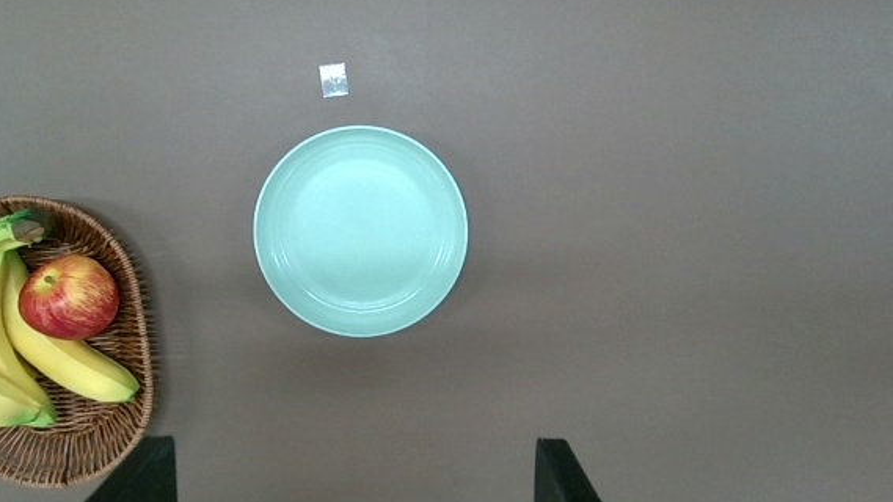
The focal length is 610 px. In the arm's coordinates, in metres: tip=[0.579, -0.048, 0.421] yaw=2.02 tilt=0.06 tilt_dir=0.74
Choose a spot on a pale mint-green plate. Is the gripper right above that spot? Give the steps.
Pale mint-green plate: pixel (361, 218)
Going straight down, the gripper lands at: (377, 222)
Offset right in the image ≈ -0.015 m
Offset up in the image ≈ 0.004 m
Image right, in the arm's axes = (cos(yaw), sin(yaw)) = (cos(2.02), sin(2.02)) = (-0.434, 0.901)
Image up, in the arm's axes = (-sin(yaw), cos(yaw)) = (-0.901, -0.434)
Move = offset right × image right + offset up × image up = -0.015 × (-0.434, 0.901) + 0.004 × (-0.901, -0.434) = (0.003, -0.015) m
New position = tip + move = (0.579, -0.048) + (0.003, -0.015) = (0.582, -0.063) m
Distance to move = √(0.003² + (-0.015)²) = 0.015 m
Lined up (within 0.02 m)? 0.015 < 0.02, so yes
